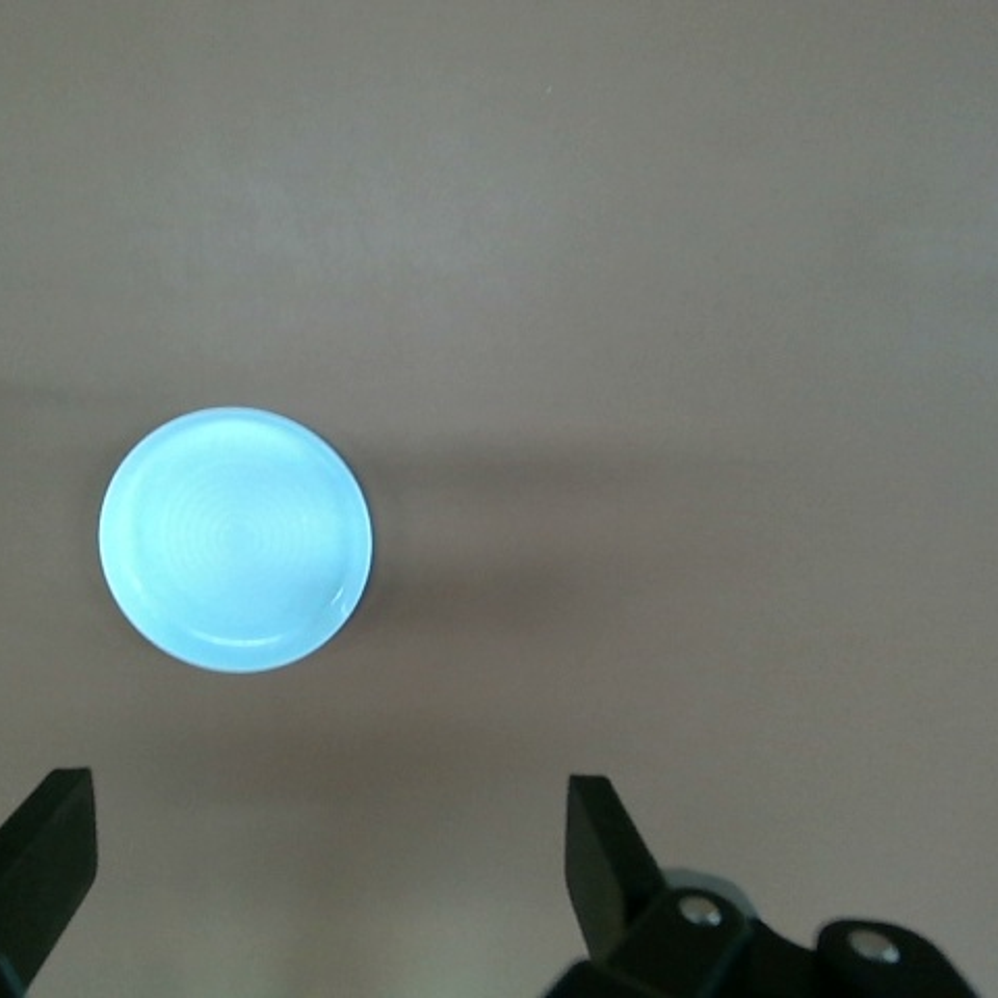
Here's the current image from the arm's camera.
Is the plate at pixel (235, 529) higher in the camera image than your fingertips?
Yes.

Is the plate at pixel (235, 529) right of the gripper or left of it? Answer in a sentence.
In the photo, the plate at pixel (235, 529) is found to the left of the gripper.

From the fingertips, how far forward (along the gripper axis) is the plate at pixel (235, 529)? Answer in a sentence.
To be level with the plate at pixel (235, 529), the gripper must still advance 402mm.

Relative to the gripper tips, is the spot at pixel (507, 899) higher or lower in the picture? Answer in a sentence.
The spot at pixel (507, 899) is lower in the picture.

